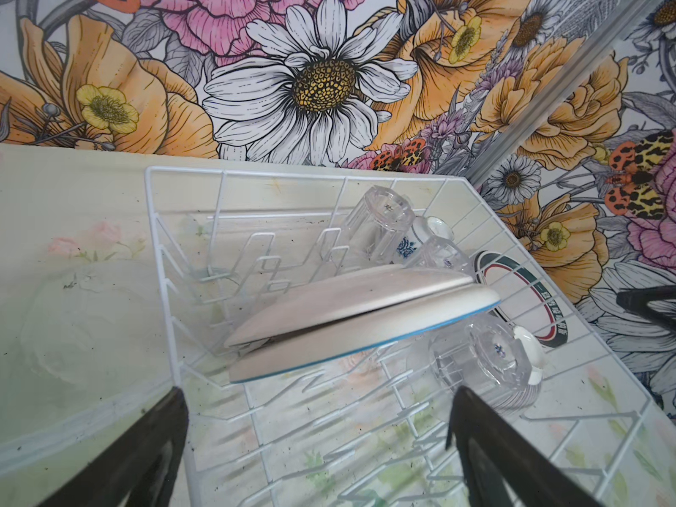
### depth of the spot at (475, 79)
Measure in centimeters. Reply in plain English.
The spot at (475, 79) lies at roughly 55.9 centimeters from the camera.

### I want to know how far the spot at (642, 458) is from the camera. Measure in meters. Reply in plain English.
The depth of the spot at (642, 458) is 0.456 meters.

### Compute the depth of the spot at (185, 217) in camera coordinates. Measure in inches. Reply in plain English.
From where the picture was taken, the spot at (185, 217) is about 13.3 inches away.

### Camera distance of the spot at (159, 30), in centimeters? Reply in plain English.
The distance from the camera to the spot at (159, 30) is 29.1 centimeters.

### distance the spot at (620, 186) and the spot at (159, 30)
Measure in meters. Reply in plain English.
The direct distance between the spot at (620, 186) and the spot at (159, 30) works out to 0.850 meters.

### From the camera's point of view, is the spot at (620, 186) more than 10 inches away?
yep

